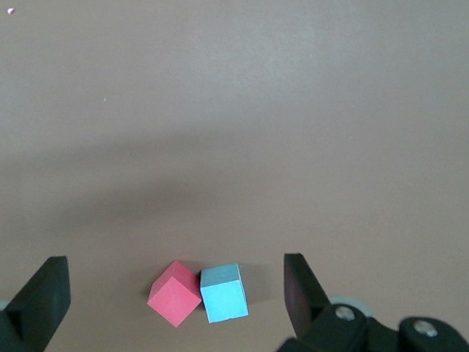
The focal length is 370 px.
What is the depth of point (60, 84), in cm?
58.3
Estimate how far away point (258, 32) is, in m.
0.57
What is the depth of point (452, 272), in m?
0.60
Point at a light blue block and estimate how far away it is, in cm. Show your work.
Location: (221, 286)
Opposite edges: (202, 297), (243, 288)
Size in the image = √((243 − 202)² + (297 − 288)²) = 42 px
Real size ≈ 6.3 cm
Depth = focal length × real size ÷ size in the image = 370 × 6.3 ÷ 42 = 55.5 cm
